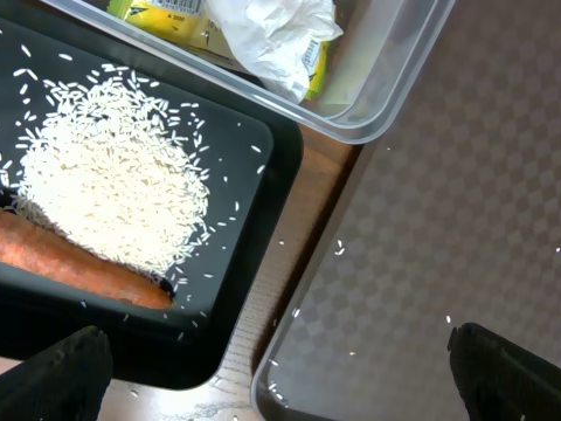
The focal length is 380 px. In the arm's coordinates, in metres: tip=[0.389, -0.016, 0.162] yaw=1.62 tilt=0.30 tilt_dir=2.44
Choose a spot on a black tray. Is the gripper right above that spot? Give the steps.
Black tray: at (250, 152)
Where the gripper would land: (225, 203)
Error right in the image ≈ 0.017 m
Error up in the image ≈ 0.033 m
Image right, in the arm's axes = (cos(yaw), sin(yaw)) = (cos(1.62), sin(1.62)) = (-0.049, 0.999)
Image up, in the arm's axes = (-sin(yaw), cos(yaw)) = (-0.999, -0.049)
Move = error right × image right + error up × image up = 0.017 × (-0.049, 0.999) + 0.033 × (-0.999, -0.049) = (-0.034, 0.015) m
New position = tip + move = (0.389, -0.016) + (-0.034, 0.015) = (0.355, -0.001) m
Distance to move = √((-0.034)² + 0.015²) = 0.037 m
Lined up (within 0.02 m)? 0.037 ≥ 0.02, so no
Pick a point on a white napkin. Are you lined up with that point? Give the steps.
White napkin: at (275, 34)
Where the gripper would land: (225, 203)
Error right in the image ≈ 0.027 m
Error up in the image ≈ 0.101 m
Image right, in the arm's axes = (cos(yaw), sin(yaw)) = (cos(1.62), sin(1.62)) = (-0.049, 0.999)
Image up, in the arm's axes = (-sin(yaw), cos(yaw)) = (-0.999, -0.049)
Move = error right × image right + error up × image up = 0.027 × (-0.049, 0.999) + 0.101 × (-0.999, -0.049) = (-0.102, 0.022) m
New position = tip + move = (0.389, -0.016) + (-0.102, 0.022) = (0.287, 0.006) m
Distance to move = √((-0.102)² + 0.022²) = 0.104 m
Lined up (within 0.02 m)? 0.104 ≥ 0.02, so no
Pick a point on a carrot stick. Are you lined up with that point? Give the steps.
Carrot stick: at (59, 257)
Where the gripper would land: (225, 203)
Error right in the image ≈ -0.100 m
Error up in the image ≈ -0.025 m
Image right, in the arm's axes = (cos(yaw), sin(yaw)) = (cos(1.62), sin(1.62)) = (-0.049, 0.999)
Image up, in the arm's axes = (-sin(yaw), cos(yaw)) = (-0.999, -0.049)
Move = error right × image right + error up × image up = -0.100 × (-0.049, 0.999) + (-0.025) × (-0.999, -0.049) = (0.030, -0.099) m
New position = tip + move = (0.389, -0.016) + (0.030, -0.099) = (0.419, -0.115) m
Distance to move = √(0.030² + (-0.099)²) = 0.103 m
Lined up (within 0.02 m)? 0.103 ≥ 0.02, so no
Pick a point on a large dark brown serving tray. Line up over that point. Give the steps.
Large dark brown serving tray: at (462, 211)
Where the gripper would land: (225, 203)
Error right in the image ≈ 0.179 m
Error up in the image ≈ -0.012 m
Image right, in the arm's axes = (cos(yaw), sin(yaw)) = (cos(1.62), sin(1.62)) = (-0.049, 0.999)
Image up, in the arm's axes = (-sin(yaw), cos(yaw)) = (-0.999, -0.049)
Move = error right × image right + error up × image up = 0.179 × (-0.049, 0.999) + (-0.012) × (-0.999, -0.049) = (0.003, 0.179) m
New position = tip + move = (0.389, -0.016) + (0.003, 0.179) = (0.392, 0.163) m
Distance to move = √(0.003² + 0.179²) = 0.179 m
Lined up before moving (within 0.02 m)? 0.179 ≥ 0.02, so no
